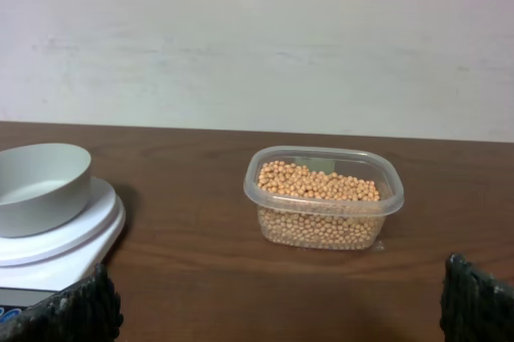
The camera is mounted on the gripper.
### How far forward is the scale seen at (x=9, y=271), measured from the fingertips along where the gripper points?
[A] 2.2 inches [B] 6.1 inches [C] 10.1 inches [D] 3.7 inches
[B] 6.1 inches

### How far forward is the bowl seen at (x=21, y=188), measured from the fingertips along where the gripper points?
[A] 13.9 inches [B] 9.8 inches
[B] 9.8 inches

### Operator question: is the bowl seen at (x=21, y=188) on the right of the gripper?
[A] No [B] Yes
[A] No

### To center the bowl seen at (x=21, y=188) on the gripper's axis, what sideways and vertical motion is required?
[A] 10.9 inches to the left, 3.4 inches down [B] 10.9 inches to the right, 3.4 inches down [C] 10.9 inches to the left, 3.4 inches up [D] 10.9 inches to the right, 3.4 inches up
[A] 10.9 inches to the left, 3.4 inches down

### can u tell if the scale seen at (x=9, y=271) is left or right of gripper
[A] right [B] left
[B] left

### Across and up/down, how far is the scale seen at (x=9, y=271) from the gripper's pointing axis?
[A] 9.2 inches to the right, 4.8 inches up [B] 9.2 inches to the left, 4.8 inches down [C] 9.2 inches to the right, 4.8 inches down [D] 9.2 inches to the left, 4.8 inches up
[B] 9.2 inches to the left, 4.8 inches down

